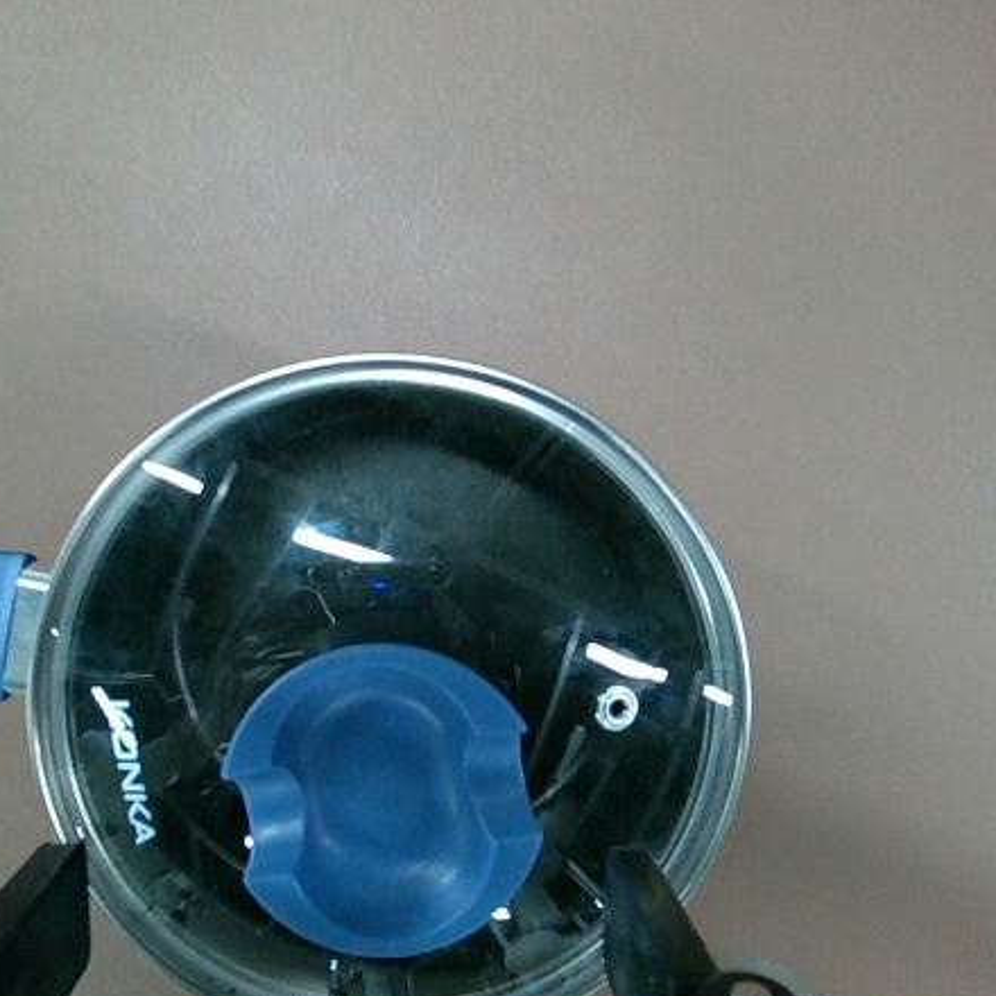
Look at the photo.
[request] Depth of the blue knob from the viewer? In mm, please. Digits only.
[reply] 172
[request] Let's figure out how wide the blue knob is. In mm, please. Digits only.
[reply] 54
